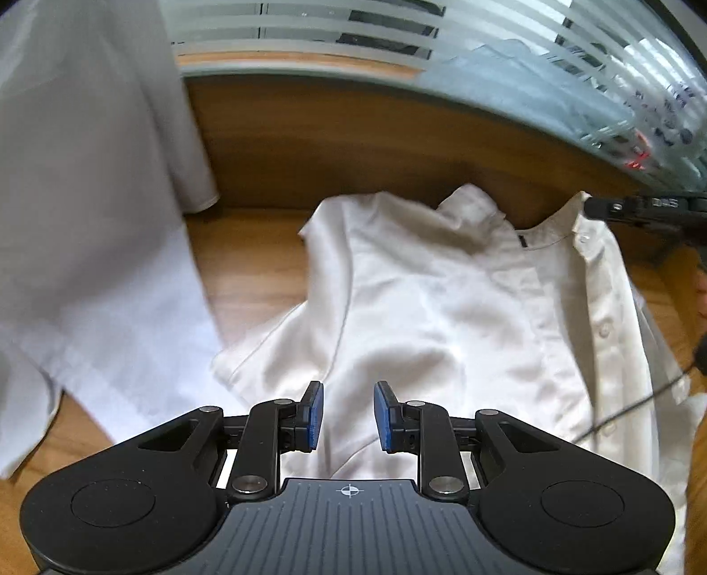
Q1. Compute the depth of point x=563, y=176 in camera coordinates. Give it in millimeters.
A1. I'd estimate 289 millimetres.

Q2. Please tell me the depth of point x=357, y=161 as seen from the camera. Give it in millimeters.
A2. It's 275 millimetres away.

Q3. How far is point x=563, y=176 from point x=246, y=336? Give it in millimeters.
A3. I'd say 343 millimetres.

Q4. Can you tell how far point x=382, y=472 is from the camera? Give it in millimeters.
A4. Roughly 177 millimetres from the viewpoint.

